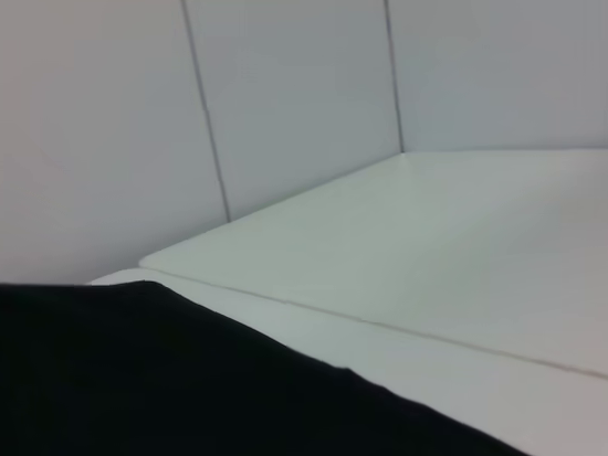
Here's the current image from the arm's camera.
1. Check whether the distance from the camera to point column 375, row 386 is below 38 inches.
yes
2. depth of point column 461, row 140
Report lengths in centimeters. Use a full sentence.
Point column 461, row 140 lies at roughly 114.5 centimeters from the camera.
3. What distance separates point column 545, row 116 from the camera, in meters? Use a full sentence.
Point column 545, row 116 sits 1.036 meters from the camera.
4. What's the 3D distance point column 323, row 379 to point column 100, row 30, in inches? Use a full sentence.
The actual distance between point column 323, row 379 and point column 100, row 30 is close to 22.6 inches.
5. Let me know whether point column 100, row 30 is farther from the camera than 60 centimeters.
yes
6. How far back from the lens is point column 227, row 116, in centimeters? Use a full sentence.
From the lens, point column 227, row 116 is about 96.7 centimeters away.
